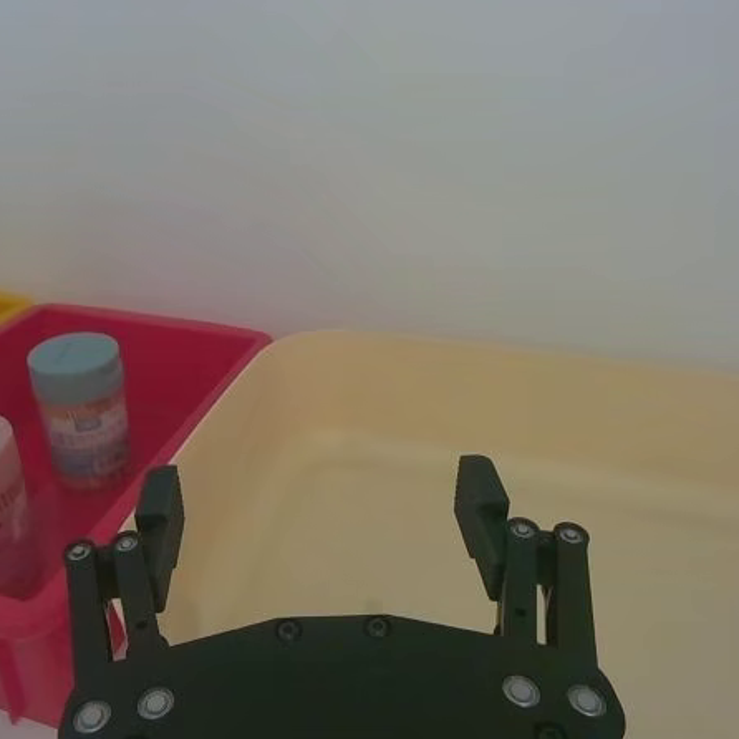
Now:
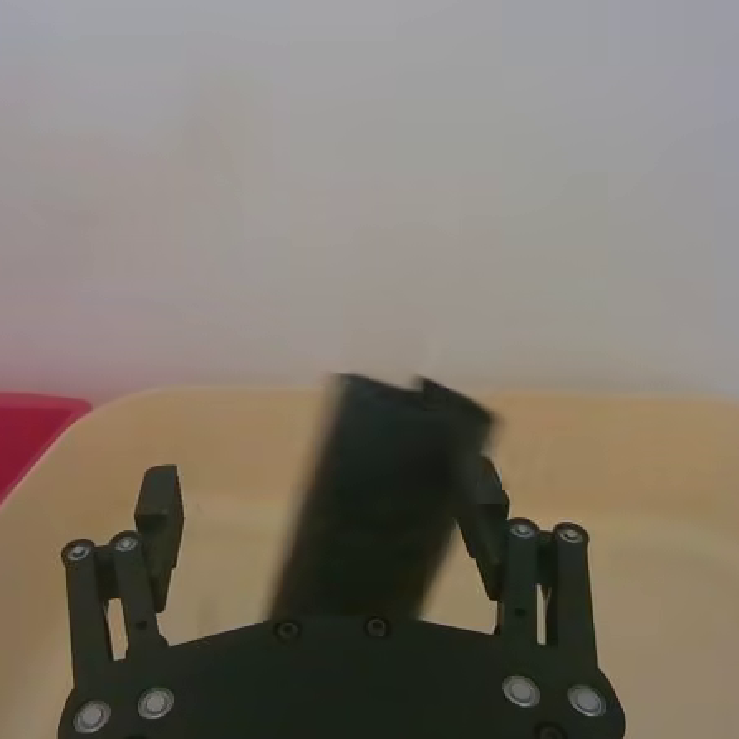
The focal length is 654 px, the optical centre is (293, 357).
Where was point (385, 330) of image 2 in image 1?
[543, 305]
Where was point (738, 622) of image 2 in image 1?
out of view
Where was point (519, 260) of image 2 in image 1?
[685, 252]
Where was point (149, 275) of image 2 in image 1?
[334, 232]
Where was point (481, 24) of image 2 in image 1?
[692, 35]
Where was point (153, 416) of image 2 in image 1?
[326, 354]
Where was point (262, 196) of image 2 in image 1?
[456, 170]
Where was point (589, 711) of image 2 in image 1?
on the gripper
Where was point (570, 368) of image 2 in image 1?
[715, 359]
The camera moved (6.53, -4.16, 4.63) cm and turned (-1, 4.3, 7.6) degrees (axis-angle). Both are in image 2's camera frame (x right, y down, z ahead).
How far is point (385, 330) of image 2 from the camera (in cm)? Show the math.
Match in image 1: (543, 305)
Lens distortion: small
Corrected for the turn = (543, 305) rotated by (1, -4.3, -7.6) degrees = (479, 266)
Parallax in x = 479 - 385 = 94 px
Pixels from centre = 479 - 293 = 186 px
Depth = (focal length * move right - pixels from centre * move ahead) / parallax = (654 * 6.53 - 186 * 4.63) / 94 = (4270.62 - 861.18) / 94 = 3409.44 / 94 = 36.3 cm
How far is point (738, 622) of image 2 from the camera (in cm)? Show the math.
Match in image 1: out of view, so can't triangulate
Estimated depth ~ 29.2 cm
